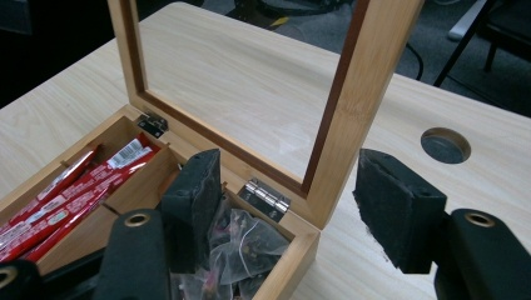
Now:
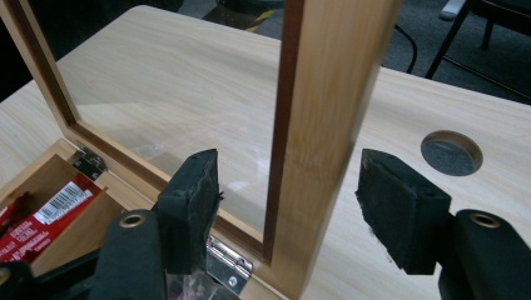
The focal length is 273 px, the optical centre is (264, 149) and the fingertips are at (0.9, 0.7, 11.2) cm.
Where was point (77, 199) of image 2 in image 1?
[140, 152]
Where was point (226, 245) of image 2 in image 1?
[269, 187]
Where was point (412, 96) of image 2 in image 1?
[417, 98]
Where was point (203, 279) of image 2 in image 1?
[246, 215]
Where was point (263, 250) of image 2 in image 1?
[302, 188]
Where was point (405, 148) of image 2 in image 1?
[407, 138]
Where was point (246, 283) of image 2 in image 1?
[283, 215]
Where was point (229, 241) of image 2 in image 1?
[274, 182]
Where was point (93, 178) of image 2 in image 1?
[156, 136]
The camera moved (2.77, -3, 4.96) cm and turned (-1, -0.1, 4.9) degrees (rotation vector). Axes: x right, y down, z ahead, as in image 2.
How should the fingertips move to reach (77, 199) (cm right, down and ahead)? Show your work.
Same point in image 1: (140, 152)
Lens distortion: small
With the camera's turn undone = (140, 152) rotated by (1, 0.1, -4.9) degrees = (141, 158)
Shift in x = 141 − 77 = 64 px
Pixels from centre = 141 − 264 = -123 px
Depth = (focal length × move right − pixels from centre × move ahead) ÷ shift = (273 × 2.77 − (-123) × 4.96) ÷ 64 = (756.21 − (-610.08)) ÷ 64 = 1366.29 ÷ 64 = 21.3 cm
Right of the camera ≈ -14.8 cm
Down from the camera ≈ 3.9 cm
Offset = (right, down, depth) − fingertips = (-14.8, 3.9, 21.3) − (0.9, 0.7, 11.2) = (-15.7, 3.2, 10.1) cm
Between the fingers? no
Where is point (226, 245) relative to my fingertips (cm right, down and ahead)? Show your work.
Same point in image 1: (269, 187)
Lens distortion: small
With the camera's turn undone = (269, 187) rotated by (1, 0.1, -4.9) degrees = (272, 182)
Shift in y = 182 − 245 = -63 px
Pixels from centre = 182 − 149 = 33 px
Depth = (focal length × move down − pixels from centre × move ahead) ÷ shift = (273 × (-3) − 33 × 4.96) ÷ (-63) = (-819 − 163.68) ÷ (-63) = -982.68 ÷ (-63) = 15.6 cm
Right of the camera = (x − centre x) × depth ÷ focal length = (226 − 264) × 15.6 ÷ 273 = -2.2 cm
Down from the camera = (y − centre y) × depth ÷ focal length = (245 − 149) × 15.6 ÷ 273 = 5.5 cm
Offset = (right, down, depth) − fingertips = (-2.2, 5.5, 15.6) − (0.9, 0.7, 11.2) = (-3.1, 4.8, 4.4) cm
Between the fingers? no
